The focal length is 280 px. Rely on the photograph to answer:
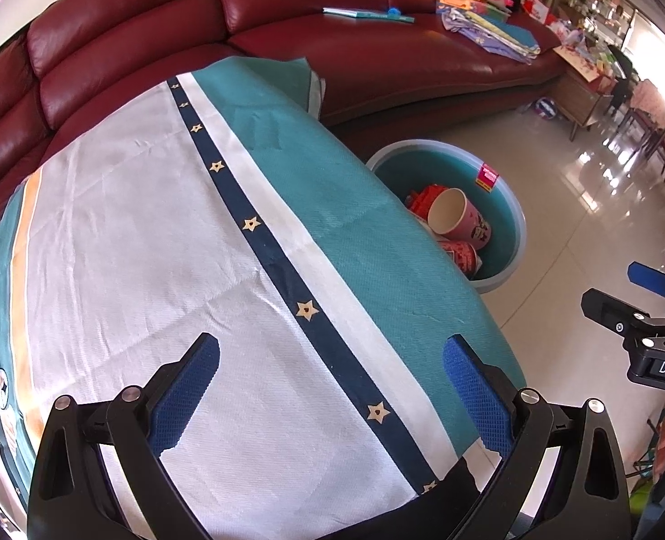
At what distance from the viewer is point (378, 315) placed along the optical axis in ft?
0.666

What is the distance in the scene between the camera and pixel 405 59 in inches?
21.59

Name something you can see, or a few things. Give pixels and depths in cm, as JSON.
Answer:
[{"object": "tablecloth", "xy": [155, 238], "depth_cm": 22.4}, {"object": "bucket", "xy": [518, 220], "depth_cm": 31.2}, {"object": "pink cup", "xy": [459, 216], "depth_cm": 34.6}]

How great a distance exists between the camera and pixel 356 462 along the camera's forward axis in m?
0.159

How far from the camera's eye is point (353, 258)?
22.0cm

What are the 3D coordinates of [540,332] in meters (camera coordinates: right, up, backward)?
(0.651, -0.200, -0.674)

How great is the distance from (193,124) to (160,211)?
0.142m

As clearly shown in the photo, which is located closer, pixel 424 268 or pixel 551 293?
pixel 424 268

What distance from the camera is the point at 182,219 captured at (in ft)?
0.761

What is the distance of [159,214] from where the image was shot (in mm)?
235

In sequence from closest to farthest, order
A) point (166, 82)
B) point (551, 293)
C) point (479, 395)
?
point (479, 395)
point (166, 82)
point (551, 293)

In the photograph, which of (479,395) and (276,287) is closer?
(479,395)

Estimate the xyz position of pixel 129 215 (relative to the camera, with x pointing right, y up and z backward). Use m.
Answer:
(-0.216, 0.056, -0.234)

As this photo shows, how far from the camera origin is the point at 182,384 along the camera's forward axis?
0.253 feet

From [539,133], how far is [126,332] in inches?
72.74

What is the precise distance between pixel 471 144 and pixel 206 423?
1.243 meters

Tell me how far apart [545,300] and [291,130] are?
906mm

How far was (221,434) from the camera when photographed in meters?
0.161
